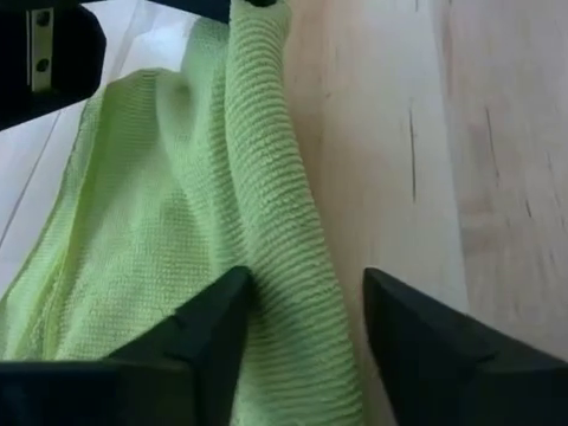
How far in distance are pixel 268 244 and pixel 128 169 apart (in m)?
0.099

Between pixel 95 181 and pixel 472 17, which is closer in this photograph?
pixel 472 17

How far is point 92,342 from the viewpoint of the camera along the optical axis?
0.137 meters

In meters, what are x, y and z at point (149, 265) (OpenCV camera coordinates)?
(-0.051, 0.020, 0.142)

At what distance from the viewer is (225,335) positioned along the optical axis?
76mm

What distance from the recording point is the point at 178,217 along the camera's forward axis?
0.148 meters

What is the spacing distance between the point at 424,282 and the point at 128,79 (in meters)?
0.167

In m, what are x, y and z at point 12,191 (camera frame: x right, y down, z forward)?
(-0.145, -0.012, 0.198)

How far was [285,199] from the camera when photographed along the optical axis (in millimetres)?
108

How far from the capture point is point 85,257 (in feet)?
0.530

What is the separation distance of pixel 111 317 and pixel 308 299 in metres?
0.081

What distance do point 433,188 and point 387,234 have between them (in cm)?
2.0

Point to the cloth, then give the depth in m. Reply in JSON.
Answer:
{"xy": [275, 213], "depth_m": 0.108}

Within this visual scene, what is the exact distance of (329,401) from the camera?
96 mm

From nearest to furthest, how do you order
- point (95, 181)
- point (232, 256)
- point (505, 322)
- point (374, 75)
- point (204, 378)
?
point (204, 378) → point (505, 322) → point (232, 256) → point (374, 75) → point (95, 181)

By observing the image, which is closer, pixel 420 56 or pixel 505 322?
pixel 505 322

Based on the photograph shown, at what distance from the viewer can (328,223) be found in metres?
0.125

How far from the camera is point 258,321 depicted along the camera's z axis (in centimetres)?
10.7
